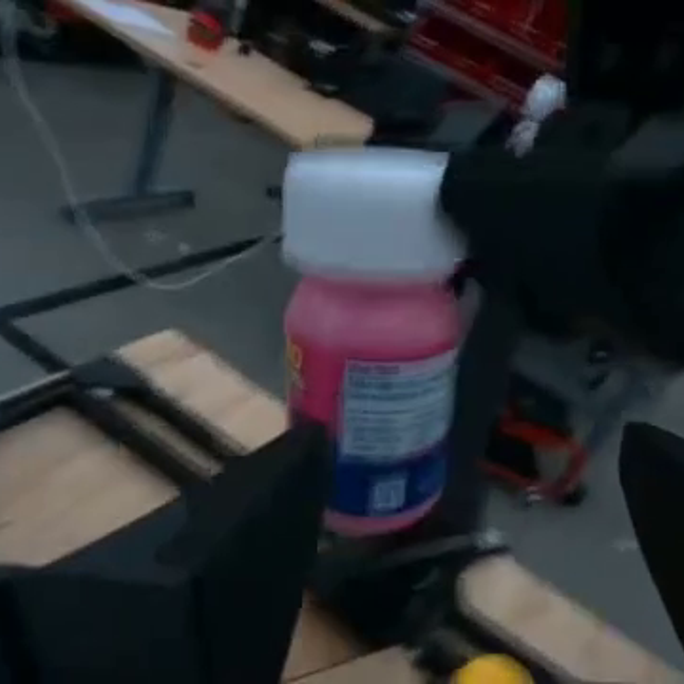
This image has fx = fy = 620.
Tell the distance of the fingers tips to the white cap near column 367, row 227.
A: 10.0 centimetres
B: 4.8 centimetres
B
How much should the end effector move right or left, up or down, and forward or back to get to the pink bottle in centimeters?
2.0 centimetres left, 2.0 centimetres up, 2.0 centimetres forward
